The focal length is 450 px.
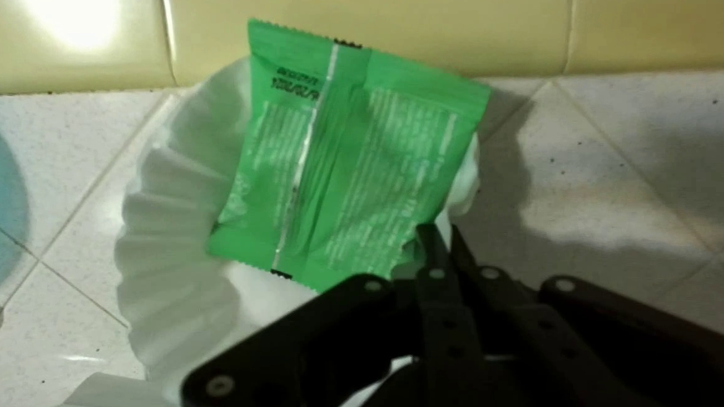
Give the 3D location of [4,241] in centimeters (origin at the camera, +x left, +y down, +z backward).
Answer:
(16.8, 1.8, -21.1)

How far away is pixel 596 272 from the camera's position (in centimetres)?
20.3

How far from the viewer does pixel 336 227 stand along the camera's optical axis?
0.591 ft

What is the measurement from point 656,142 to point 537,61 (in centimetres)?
6.0

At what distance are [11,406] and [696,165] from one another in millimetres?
350

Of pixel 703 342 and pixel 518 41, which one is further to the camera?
pixel 518 41

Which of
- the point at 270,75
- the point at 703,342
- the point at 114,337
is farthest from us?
the point at 114,337

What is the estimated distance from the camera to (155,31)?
0.178 m

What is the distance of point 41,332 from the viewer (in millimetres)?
224

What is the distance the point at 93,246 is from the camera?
210mm

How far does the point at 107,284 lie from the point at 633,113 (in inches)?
9.57

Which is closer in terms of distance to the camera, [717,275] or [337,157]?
[337,157]

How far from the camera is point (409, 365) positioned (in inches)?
3.71

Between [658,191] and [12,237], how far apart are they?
0.288 metres

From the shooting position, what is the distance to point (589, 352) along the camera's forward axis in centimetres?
9.0

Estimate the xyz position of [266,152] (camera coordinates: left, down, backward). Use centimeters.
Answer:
(3.7, -2.0, -17.5)

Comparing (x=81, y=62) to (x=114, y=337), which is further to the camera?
(x=114, y=337)

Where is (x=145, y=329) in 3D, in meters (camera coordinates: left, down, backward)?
(0.086, 0.050, -0.177)

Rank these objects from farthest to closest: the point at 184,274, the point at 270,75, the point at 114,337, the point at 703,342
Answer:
1. the point at 114,337
2. the point at 184,274
3. the point at 270,75
4. the point at 703,342

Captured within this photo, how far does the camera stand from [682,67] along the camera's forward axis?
0.176m

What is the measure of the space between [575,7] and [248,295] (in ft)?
0.587

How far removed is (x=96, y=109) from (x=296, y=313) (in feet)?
0.471

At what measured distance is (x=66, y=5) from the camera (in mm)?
176
